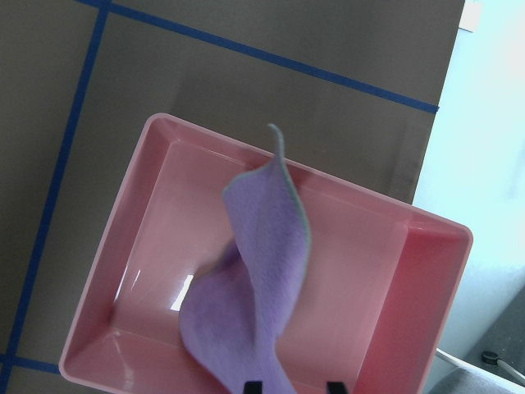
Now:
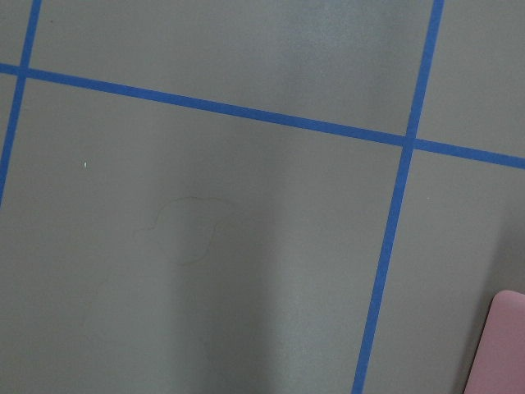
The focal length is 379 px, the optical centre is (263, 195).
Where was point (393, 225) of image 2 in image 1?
[85, 76]
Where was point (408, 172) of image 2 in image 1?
[101, 31]
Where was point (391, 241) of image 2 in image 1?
[83, 91]
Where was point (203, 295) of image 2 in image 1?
out of view
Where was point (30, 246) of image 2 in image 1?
out of view
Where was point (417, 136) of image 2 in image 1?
[112, 1]
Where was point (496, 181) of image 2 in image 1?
[176, 47]
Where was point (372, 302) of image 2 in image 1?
[62, 143]
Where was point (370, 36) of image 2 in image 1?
out of view
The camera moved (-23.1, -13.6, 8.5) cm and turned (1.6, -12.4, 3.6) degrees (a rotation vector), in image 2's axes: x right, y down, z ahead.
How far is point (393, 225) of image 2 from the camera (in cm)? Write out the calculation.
Match in image 1: (85, 76)
Lens distortion: small
Without the rotation = (85, 76) rotated by (-1.6, 12.4, -3.6) degrees = (172, 104)
Shift in x = 172 − 393 = -221 px
Pixels from centre = 172 − 263 = -91 px
Depth = (focal length × move right − pixels from centre × move ahead) / shift = (379 × (-23.1) − (-91) × 8.5) / (-221) = (-8754.9 − (-773.5)) / (-221) = -7981.4 / (-221) = 36.1 cm
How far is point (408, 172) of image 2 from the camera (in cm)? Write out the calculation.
Match in image 1: (101, 31)
Lens distortion: small
Without the rotation = (101, 31) rotated by (-1.6, 12.4, -3.6) degrees = (184, 61)
Shift in x = 184 − 408 = -224 px
Pixels from centre = 184 − 263 = -79 px
Depth = (focal length × move right − pixels from centre × move ahead) / shift = (379 × (-23.1) − (-79) × 8.5) / (-224) = (-8754.9 − (-671.5)) / (-224) = -8083.4 / (-224) = 36.1 cm
